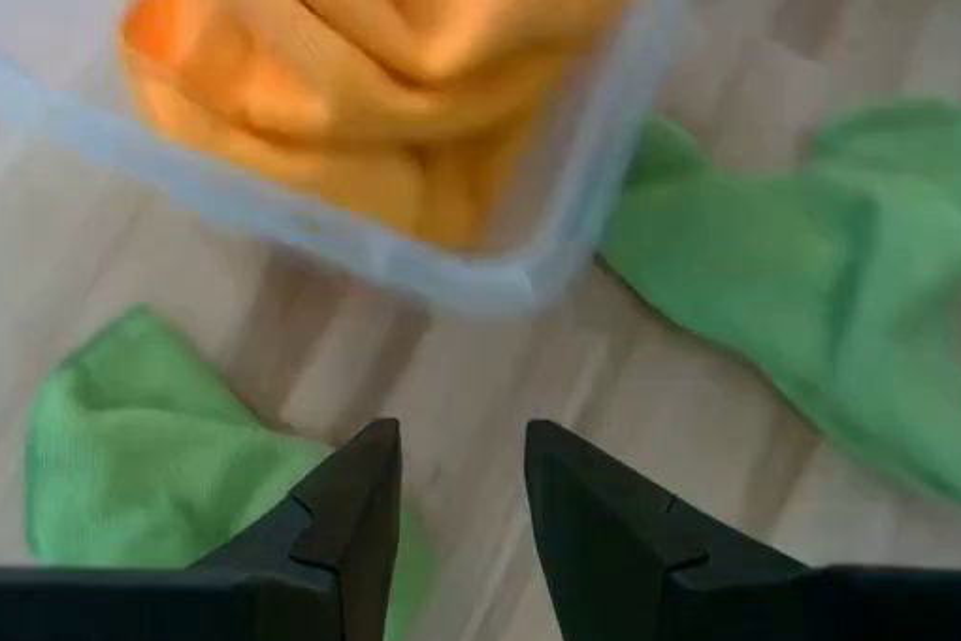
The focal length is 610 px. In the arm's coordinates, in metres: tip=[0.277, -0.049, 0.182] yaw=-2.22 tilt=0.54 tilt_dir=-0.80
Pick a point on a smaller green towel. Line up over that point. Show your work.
Smaller green towel: at (157, 462)
Where the gripper would land: (402, 455)
Offset right in the picture ≈ -0.105 m
Offset up in the picture ≈ -0.003 m
Picture right, in the arm's axes = (cos(yaw), sin(yaw)) = (cos(-2.22), sin(-2.22)) = (-0.605, -0.797)
Picture up, in the arm's axes = (-sin(yaw), cos(yaw)) = (0.797, -0.605)
Move = offset right × picture right + offset up × picture up = -0.105 × (-0.605, -0.797) + (-0.003) × (0.797, -0.605) = (0.061, 0.085) m
Goal = tip + move = (0.277, -0.049) + (0.061, 0.085) = (0.338, 0.036) m
Distance to move = √(0.061² + 0.085²) = 0.105 m
Already lined up (within 0.02 m)? 0.105 ≥ 0.02, so no
